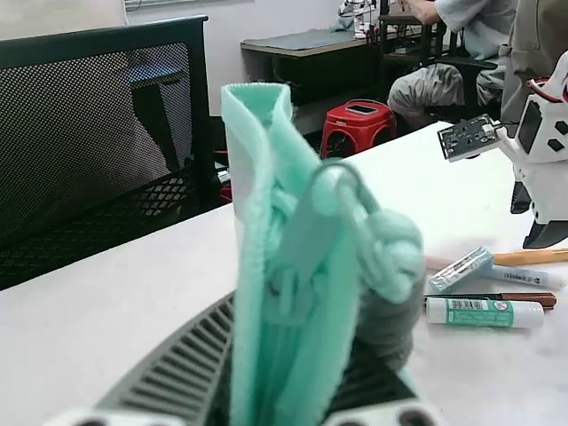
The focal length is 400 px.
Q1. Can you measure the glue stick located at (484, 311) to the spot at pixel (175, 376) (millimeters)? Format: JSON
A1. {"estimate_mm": 264}

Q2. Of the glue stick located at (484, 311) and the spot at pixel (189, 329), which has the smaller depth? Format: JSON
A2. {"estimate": "spot at pixel (189, 329)"}

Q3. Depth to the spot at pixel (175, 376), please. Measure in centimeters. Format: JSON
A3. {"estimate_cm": 9.2}

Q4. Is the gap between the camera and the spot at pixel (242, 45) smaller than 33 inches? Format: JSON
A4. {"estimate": false}

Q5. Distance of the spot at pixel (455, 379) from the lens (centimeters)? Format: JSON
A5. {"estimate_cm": 26.0}

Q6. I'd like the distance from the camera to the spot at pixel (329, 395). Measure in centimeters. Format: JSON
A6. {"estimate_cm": 8.6}

